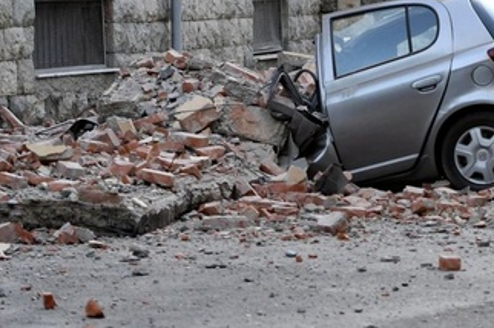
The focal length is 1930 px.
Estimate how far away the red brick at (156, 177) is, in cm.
1232.0
